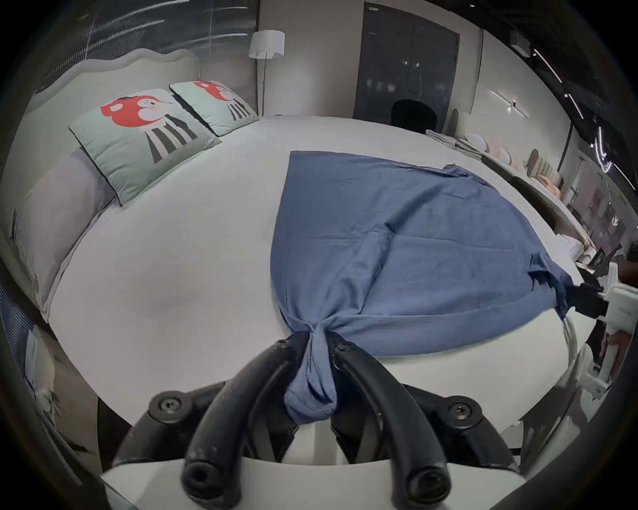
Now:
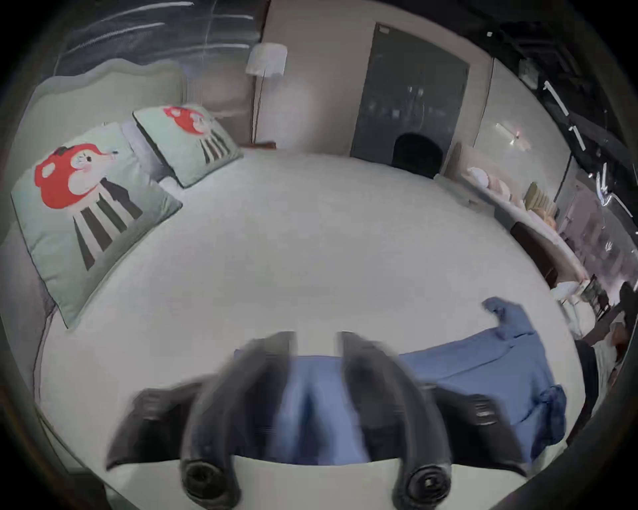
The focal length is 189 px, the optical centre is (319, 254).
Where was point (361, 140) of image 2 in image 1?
[361, 112]
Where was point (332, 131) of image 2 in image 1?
[333, 104]
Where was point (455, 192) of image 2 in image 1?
[443, 140]
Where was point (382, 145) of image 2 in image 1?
[381, 113]
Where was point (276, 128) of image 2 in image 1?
[281, 103]
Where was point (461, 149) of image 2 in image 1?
[458, 116]
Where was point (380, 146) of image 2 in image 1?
[379, 114]
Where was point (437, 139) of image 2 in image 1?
[433, 105]
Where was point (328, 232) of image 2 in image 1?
[333, 142]
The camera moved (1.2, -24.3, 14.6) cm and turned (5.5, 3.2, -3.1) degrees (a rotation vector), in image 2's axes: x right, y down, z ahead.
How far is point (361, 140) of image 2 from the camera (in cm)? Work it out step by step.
In image 1: (361, 112)
Lens distortion: too large to triangulate
Depth by eye ≈ 222.1 cm
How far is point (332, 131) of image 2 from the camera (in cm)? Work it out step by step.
In image 1: (333, 104)
Lens distortion: too large to triangulate
Depth by eye ≈ 213.0 cm
